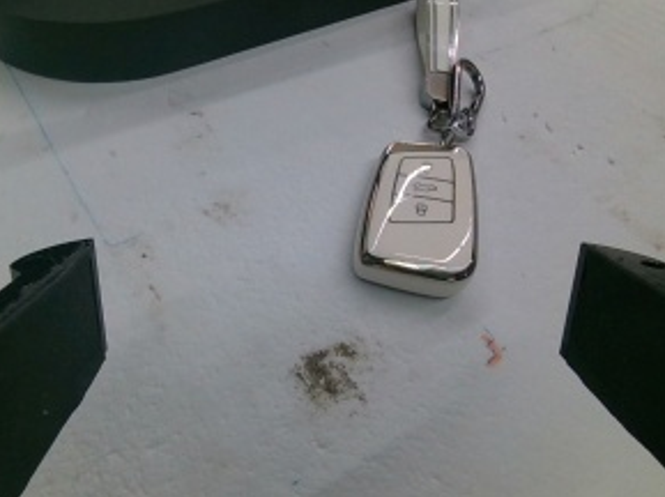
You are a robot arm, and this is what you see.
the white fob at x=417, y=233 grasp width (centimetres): 4.0
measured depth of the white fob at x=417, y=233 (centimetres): 17.4
